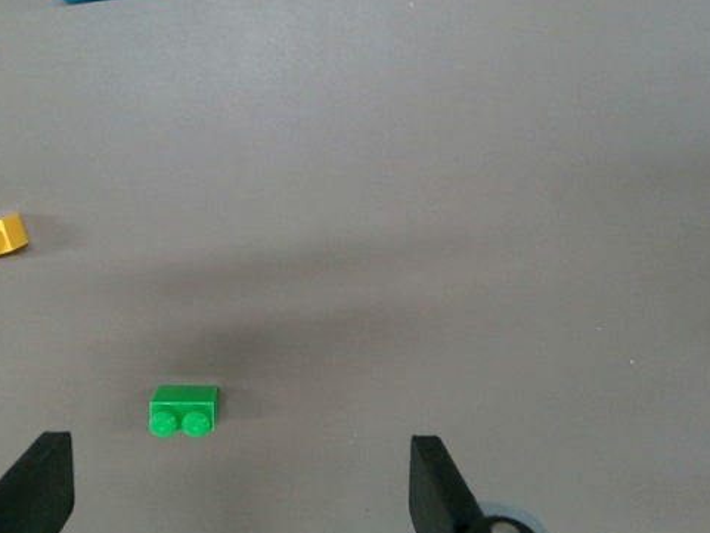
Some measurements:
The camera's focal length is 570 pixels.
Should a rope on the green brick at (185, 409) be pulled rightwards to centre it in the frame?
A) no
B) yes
B) yes
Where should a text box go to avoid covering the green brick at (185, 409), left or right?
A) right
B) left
A) right
